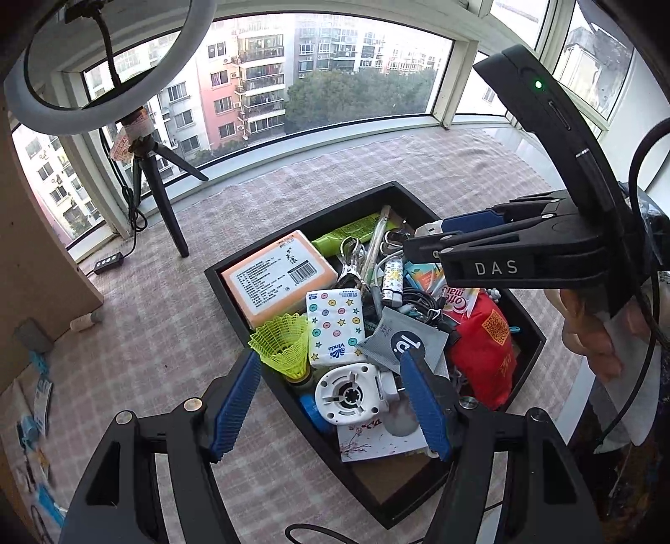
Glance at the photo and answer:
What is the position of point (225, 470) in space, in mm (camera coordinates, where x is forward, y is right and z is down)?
(210, -115, 205)

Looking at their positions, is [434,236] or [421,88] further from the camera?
[421,88]

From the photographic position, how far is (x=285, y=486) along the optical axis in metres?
0.209

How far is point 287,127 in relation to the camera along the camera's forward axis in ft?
1.494

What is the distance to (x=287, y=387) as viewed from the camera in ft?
0.747

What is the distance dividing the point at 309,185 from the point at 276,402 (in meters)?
0.353

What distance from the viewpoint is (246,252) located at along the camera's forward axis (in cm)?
29.5

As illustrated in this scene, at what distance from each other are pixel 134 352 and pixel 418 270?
39.3 cm

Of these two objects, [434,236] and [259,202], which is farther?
[259,202]

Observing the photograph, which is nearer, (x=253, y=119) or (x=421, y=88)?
(x=253, y=119)

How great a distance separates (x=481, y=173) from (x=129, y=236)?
31.35 inches

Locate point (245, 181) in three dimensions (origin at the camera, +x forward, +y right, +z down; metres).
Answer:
(0.429, -0.157, -0.188)

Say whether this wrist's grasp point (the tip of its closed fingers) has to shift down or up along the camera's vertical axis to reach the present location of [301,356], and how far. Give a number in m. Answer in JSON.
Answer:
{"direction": "down", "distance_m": 0.034}

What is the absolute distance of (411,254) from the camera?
0.183 meters

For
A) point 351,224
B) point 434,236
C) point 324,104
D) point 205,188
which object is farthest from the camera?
point 324,104

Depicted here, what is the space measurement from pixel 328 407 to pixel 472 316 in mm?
182

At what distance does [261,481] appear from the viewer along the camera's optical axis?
0.209 metres

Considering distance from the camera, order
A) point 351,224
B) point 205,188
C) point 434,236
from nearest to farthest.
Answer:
point 434,236
point 351,224
point 205,188

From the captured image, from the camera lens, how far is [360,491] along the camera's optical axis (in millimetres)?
177

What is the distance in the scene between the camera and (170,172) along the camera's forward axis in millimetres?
374

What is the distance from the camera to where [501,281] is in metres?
0.098

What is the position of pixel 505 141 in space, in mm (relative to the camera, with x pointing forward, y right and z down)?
(738, 706, -575)

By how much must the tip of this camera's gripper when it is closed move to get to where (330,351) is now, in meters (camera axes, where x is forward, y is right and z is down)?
(0.096, 0.000, 0.027)

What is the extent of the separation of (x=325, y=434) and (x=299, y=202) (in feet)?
1.129

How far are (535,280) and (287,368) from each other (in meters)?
0.212

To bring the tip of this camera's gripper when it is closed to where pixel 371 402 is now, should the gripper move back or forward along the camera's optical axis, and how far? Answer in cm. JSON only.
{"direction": "forward", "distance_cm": 5.3}

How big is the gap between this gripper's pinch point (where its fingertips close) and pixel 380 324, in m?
0.117
